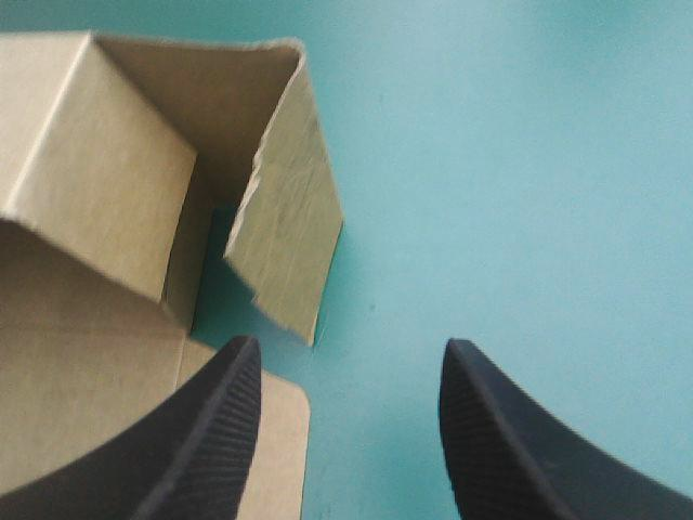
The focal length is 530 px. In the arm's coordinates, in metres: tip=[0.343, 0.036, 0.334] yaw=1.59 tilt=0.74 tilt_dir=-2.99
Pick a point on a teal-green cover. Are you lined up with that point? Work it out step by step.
Teal-green cover: pixel (520, 164)
Spot straight below the gripper: (386, 419)
Error right in the picture ≈ 0.104 m
Error up in the picture ≈ 0.187 m
Picture right, in the arm's axes = (cos(yaw), sin(yaw)) = (cos(1.59), sin(1.59)) = (-0.019, 1.000)
Picture up, in the arm's axes = (-sin(yaw), cos(yaw)) = (-1.000, -0.019)
Move = error right × picture right + error up × picture up = 0.104 × (-0.019, 1.000) + 0.187 × (-1.000, -0.019) = (-0.189, 0.100) m
New position = tip + move = (0.343, 0.036) + (-0.189, 0.100) = (0.154, 0.136) m
Distance to move = √((-0.189)² + 0.100²) = 0.214 m
Lined up (within 0.02 m)? 0.214 ≥ 0.02, so no
